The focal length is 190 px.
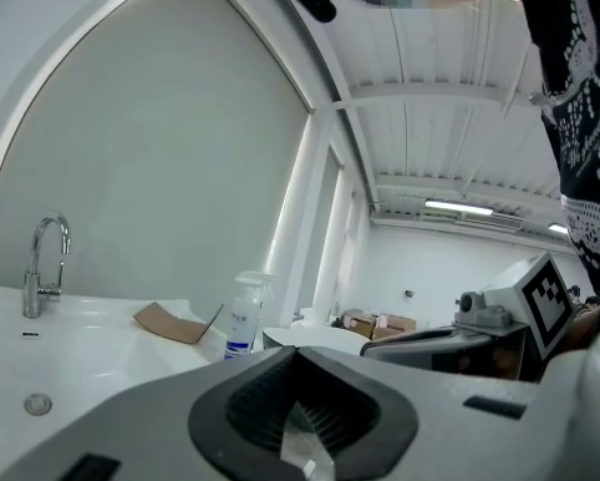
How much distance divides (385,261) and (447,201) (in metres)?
1.729

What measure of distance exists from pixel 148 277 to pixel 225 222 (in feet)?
1.683

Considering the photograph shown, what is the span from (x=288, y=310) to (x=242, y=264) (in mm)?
559

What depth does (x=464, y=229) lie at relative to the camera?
325.7 cm

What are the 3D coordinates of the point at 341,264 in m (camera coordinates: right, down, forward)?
(0.728, 0.418, 3.204)

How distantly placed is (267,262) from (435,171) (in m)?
3.040

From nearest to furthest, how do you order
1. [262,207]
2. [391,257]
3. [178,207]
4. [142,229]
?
[142,229] → [178,207] → [262,207] → [391,257]

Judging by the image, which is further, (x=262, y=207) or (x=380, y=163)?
(x=380, y=163)

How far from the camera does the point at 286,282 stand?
1.422m

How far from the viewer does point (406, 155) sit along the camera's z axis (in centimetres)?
250.0

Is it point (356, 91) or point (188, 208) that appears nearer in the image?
point (188, 208)

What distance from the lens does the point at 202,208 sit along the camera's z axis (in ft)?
2.942

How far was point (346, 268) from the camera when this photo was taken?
3.175 metres

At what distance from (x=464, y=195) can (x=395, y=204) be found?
57.03 inches

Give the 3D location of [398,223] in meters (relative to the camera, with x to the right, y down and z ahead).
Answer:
(2.177, -0.394, 3.880)

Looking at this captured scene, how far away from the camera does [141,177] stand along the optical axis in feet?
1.983

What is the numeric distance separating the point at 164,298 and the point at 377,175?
11.531 ft

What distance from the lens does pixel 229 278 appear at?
1118 millimetres

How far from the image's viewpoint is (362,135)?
6.934 feet

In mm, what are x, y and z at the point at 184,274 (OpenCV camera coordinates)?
(-575, 164, 835)

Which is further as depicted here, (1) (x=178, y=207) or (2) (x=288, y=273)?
(2) (x=288, y=273)

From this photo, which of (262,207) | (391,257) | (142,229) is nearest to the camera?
(142,229)

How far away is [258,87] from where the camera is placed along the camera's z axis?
1090mm
